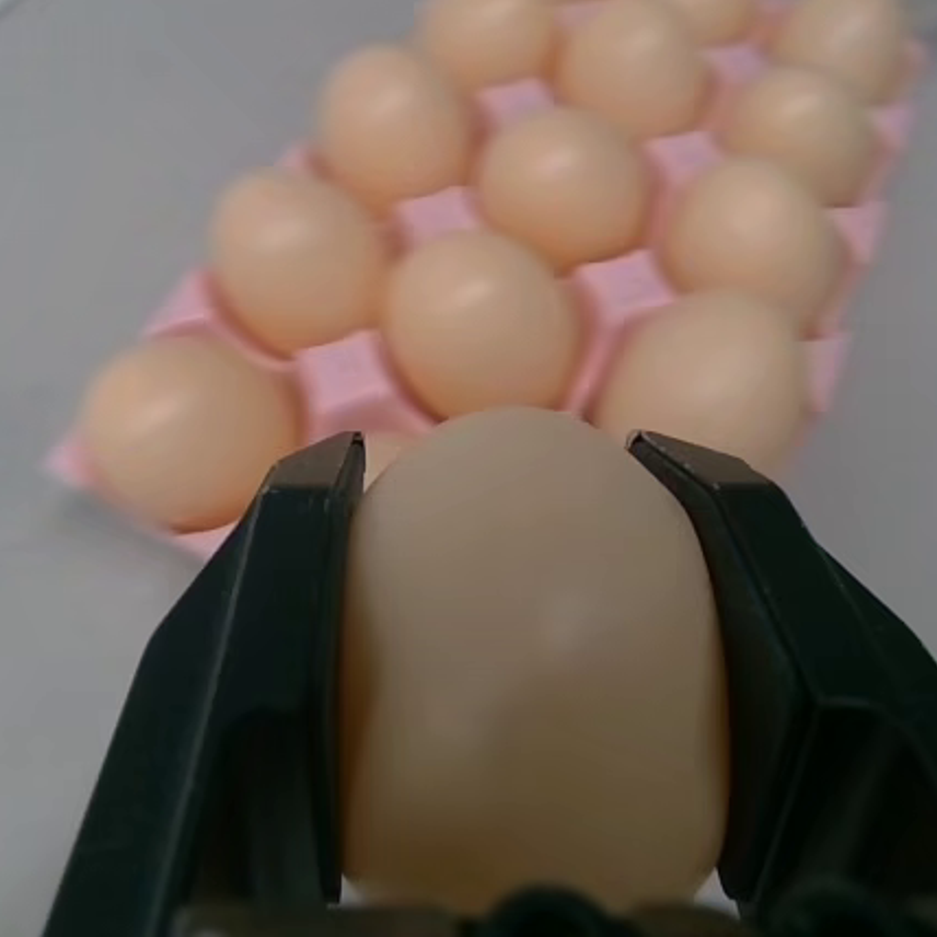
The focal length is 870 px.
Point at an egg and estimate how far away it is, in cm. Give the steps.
Location: (187, 423)
Opposite edges: (120, 504), (242, 355)
Apparent span = sqrt((242 - 120)^2 + (504 - 355)^2) = 193 px
Actual span ≈ 3.7 cm
Distance = focal length * actual span / apparent span = 870 * 3.7 / 193 = 16.7 cm
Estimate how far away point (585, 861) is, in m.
0.065
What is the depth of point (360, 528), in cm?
7.8
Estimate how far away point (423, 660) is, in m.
0.069
